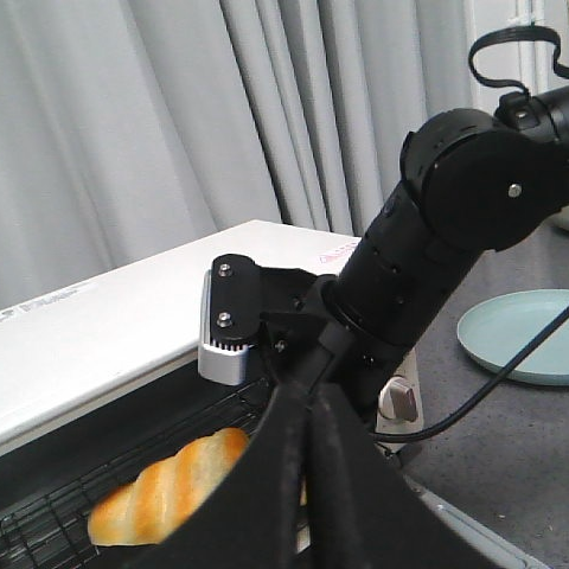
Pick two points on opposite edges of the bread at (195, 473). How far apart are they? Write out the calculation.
Physical span ~ 11.8 cm
Edge pixels: (98, 545), (248, 435)
Span in the image = sqrt((248 - 98)**2 + (545 - 435)**2) = 186 px
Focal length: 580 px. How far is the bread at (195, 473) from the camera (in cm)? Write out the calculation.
Distance from the camera = focal length * physical span / span in the image = 580 * 11.8 / 186 = 36.8 cm
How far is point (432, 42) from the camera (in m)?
0.888
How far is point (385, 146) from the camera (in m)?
0.873
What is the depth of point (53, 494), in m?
0.441
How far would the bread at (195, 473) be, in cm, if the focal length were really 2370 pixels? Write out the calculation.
Distance from the camera = focal length * physical span / span in the image = 2370 * 11.8 / 186 = 150.4 cm
